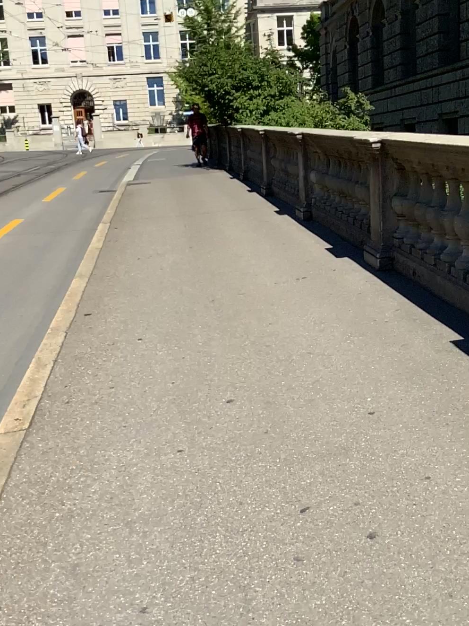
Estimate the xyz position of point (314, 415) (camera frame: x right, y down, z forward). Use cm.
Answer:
(37, 47, 347)

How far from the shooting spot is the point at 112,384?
4.10m

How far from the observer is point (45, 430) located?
364 cm

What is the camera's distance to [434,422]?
126 inches

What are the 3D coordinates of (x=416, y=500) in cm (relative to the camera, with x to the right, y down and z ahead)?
(64, 66, 262)

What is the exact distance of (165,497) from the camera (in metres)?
2.86

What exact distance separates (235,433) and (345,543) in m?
1.02

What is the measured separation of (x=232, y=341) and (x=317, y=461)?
170 cm

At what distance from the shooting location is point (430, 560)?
229 centimetres

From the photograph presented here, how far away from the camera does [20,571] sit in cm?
246

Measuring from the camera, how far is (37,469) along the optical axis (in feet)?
10.6

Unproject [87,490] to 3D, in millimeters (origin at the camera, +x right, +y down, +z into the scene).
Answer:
(-574, 694, 2971)

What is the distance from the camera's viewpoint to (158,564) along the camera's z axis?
7.97 feet

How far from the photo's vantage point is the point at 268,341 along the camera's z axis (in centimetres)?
457
